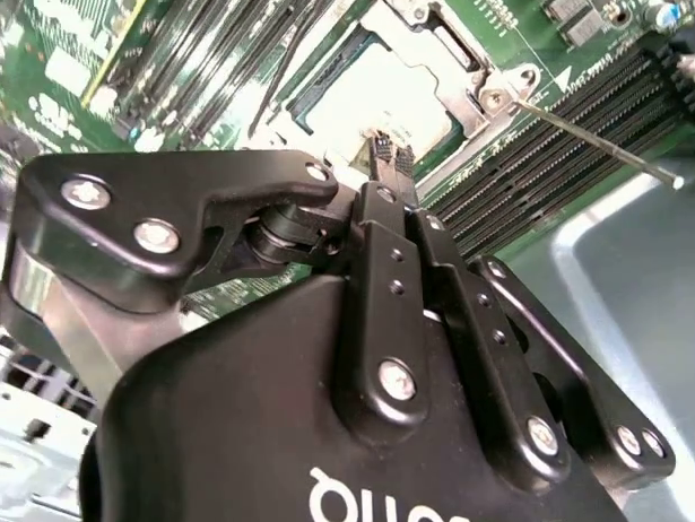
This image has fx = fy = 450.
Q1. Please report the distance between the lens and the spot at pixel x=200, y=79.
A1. Maybe 16.1 cm.

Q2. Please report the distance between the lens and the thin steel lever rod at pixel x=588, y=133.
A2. Maybe 12.6 cm.

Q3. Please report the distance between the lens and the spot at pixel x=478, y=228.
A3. Maybe 19.6 cm.

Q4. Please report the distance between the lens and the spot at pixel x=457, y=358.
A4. Maybe 9.2 cm.

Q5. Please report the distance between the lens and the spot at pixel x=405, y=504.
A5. Maybe 6.1 cm.

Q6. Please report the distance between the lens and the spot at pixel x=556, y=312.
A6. Maybe 17.1 cm.

